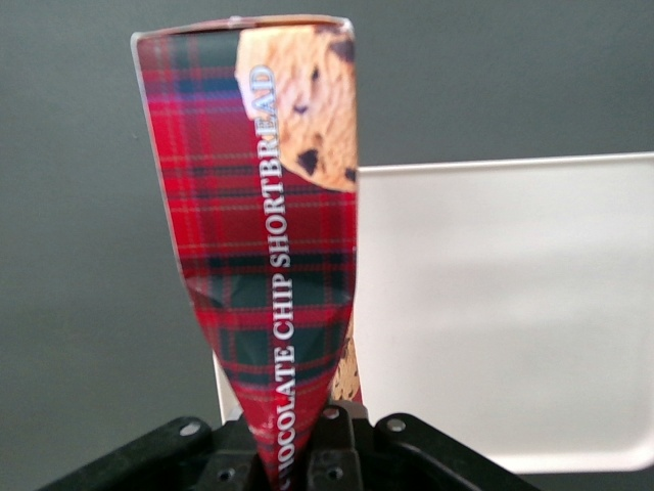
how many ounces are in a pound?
there are 16 ounces in a pound.
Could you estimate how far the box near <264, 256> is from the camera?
Depth: 78 mm.
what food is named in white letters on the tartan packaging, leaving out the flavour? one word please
shortbread
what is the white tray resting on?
a dark grey surface
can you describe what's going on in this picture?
a black gripper is holding a red tartan box of chocolate chip shortbread, with its lower part squeezed narrow between the jaws. behind it there's an empty-looking white tray on a plain dark grey surface.
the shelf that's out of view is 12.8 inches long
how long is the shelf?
12.8 inches
